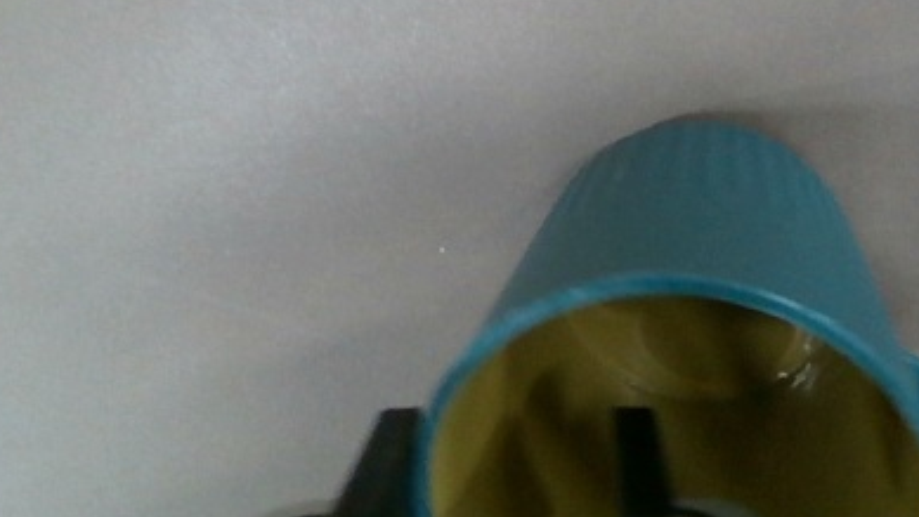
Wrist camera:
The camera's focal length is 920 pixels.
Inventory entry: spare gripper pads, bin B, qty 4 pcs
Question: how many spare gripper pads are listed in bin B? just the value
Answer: 4 pcs

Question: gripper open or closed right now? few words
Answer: open, fingers apart

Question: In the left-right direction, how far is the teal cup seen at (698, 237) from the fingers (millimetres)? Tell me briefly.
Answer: Looks like 30 mm to the right.

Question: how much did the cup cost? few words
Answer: can't tell from the photo

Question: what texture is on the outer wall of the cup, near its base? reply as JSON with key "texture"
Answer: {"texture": "vertical ridges"}

